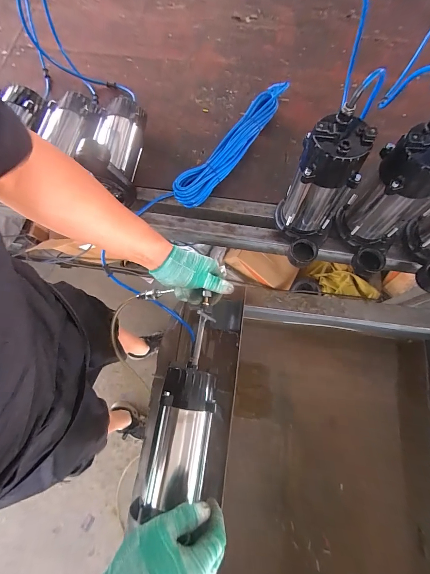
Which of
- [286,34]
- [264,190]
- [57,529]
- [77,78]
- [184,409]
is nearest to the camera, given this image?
[184,409]

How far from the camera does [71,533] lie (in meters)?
1.073

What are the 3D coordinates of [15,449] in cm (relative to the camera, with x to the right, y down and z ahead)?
(-23.1, 18.8, 31.6)

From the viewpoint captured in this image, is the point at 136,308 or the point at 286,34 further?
the point at 136,308

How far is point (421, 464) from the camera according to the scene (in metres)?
0.621

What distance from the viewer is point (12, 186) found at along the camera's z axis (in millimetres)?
327

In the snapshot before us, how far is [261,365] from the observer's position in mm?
704

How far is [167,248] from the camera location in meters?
0.443

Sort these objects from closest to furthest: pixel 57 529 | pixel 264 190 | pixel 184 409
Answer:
1. pixel 184 409
2. pixel 264 190
3. pixel 57 529

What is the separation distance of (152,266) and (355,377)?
0.563 meters

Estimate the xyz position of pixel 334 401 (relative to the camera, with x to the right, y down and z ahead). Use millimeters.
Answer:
(295, 283, 675)

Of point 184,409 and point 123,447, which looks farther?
point 123,447

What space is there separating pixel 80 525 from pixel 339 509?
103.7 cm

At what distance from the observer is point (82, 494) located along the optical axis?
112.0 centimetres

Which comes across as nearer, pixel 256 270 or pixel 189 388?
pixel 189 388

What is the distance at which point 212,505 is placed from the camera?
13.64 inches

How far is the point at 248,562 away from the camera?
0.529 m

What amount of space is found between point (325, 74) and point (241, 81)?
8.75 inches

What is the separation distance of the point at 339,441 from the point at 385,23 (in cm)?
117.3

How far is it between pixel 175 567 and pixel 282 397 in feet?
1.511

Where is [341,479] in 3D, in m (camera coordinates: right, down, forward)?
(0.289, 0.440, 0.625)

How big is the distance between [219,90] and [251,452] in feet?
3.012

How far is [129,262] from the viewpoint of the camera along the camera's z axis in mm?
1335
